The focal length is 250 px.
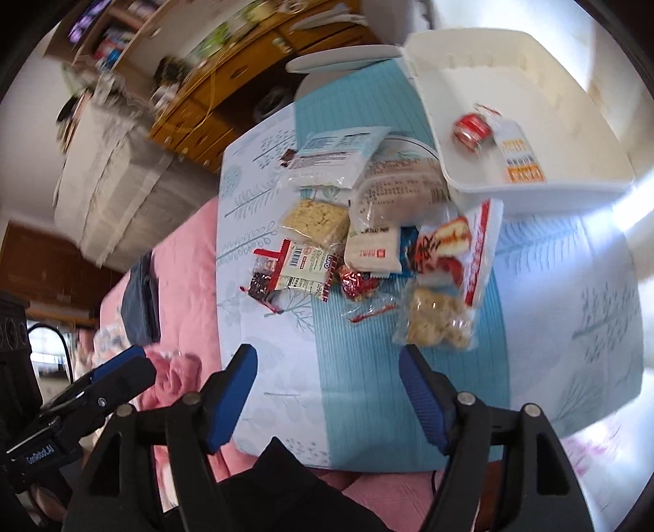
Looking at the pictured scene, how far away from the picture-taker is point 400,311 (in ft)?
0.904

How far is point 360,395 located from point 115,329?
1.431 m

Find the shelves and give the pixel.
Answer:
(102,37)

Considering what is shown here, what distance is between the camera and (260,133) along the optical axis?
0.480m

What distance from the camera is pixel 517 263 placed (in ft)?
0.724

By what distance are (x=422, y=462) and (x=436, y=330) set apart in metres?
0.169

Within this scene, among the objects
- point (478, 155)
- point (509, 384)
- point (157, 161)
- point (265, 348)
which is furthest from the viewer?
point (157, 161)

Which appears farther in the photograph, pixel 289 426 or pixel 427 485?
pixel 289 426

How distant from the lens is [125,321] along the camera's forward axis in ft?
2.896

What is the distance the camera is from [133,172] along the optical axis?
97.2cm

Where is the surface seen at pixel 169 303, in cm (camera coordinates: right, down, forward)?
(-58.7, 8.0, 79.0)

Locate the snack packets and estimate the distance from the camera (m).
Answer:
[368, 249], 0.268 m

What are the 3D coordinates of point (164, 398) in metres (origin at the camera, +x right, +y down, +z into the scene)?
(-0.519, 0.372, 0.607)

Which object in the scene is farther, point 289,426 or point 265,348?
point 265,348

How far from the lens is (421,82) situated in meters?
0.304

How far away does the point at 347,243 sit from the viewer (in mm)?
282

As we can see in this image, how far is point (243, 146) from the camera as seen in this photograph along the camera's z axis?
1.644 feet

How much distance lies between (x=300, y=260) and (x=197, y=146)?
1.228 meters

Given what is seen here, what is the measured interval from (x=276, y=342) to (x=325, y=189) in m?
0.225
